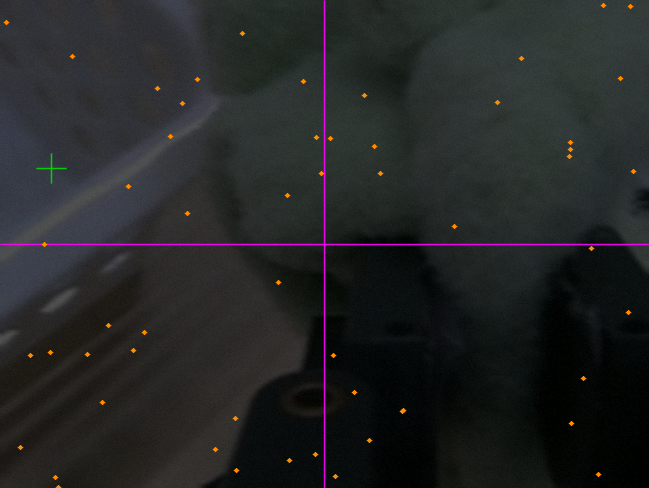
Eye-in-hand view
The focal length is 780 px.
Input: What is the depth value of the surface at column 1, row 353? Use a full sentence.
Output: From the lens, the surface at column 1, row 353 is about 7.0 in away.
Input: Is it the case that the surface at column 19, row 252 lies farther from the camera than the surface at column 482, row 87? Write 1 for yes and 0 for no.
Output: 1
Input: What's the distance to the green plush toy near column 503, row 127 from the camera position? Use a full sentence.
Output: The camera sees the green plush toy near column 503, row 127 at a depth of 2.8 in.
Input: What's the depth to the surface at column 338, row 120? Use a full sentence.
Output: From the viewpoint of this photo, the surface at column 338, row 120 is 3.4 in away.
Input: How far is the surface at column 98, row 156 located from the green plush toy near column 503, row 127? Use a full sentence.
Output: Measured in 3D, the distance from the surface at column 98, row 156 to the green plush toy near column 503, row 127 is 5.6 in.
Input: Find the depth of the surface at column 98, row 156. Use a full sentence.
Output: Along the camera's viewing axis, the surface at column 98, row 156 is 7.7 in out.
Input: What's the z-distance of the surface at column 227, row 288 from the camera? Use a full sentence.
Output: The distance from the camera to the surface at column 227, row 288 is 8.5 in.
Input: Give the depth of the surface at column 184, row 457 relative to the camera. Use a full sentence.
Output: The distance from the camera to the surface at column 184, row 457 is 7.6 in.
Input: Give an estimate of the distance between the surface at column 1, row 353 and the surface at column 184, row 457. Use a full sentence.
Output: The estimated distance from the surface at column 184, row 457 to the surface at column 1, row 353 is 1.9 in.
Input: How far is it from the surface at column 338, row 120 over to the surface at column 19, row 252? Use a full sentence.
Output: The distance from the surface at column 338, row 120 to the surface at column 19, row 252 is 2.3 in.
